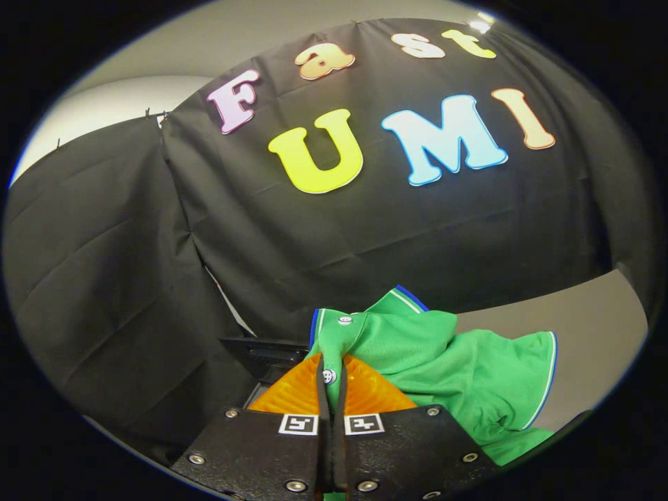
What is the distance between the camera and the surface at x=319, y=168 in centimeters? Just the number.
76.7
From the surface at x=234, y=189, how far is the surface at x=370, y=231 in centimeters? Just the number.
56.5
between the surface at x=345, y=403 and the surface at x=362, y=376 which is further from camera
surface at x=362, y=376
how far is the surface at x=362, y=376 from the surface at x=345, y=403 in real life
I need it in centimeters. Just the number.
2.8
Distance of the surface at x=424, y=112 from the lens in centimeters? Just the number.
58.1
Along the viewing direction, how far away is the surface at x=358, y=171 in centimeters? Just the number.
74.3
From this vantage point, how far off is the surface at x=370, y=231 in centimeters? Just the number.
79.6
